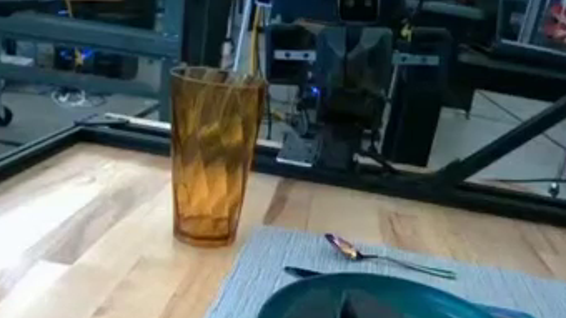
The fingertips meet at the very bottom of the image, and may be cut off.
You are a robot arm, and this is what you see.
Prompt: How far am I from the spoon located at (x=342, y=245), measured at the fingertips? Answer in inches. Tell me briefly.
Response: Around 17.4 inches, I'd say.

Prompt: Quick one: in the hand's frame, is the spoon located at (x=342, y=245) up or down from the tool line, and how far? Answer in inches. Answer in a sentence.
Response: You'd move 6.2 inches down.

